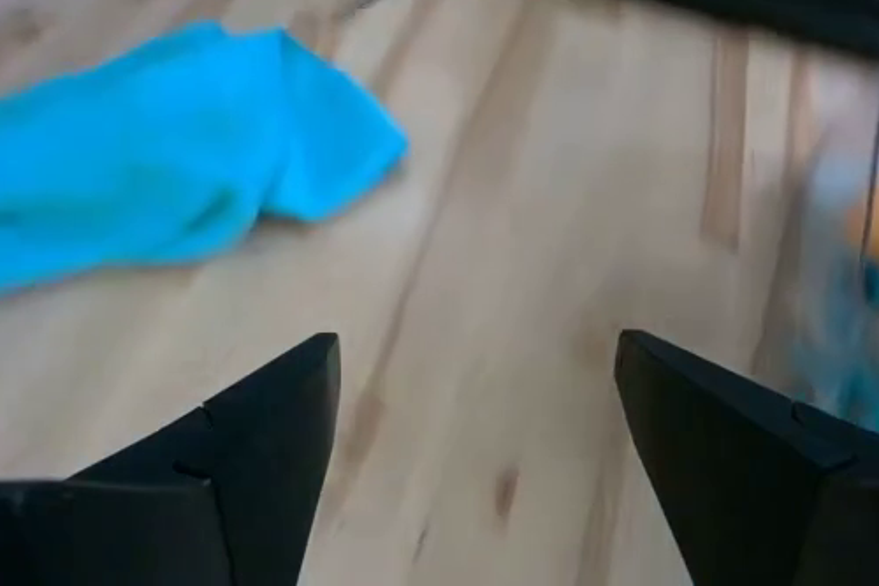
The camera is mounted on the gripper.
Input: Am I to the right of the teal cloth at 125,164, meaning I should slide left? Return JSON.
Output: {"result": true}
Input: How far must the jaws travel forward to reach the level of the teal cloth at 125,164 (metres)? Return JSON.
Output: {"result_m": 0.158}
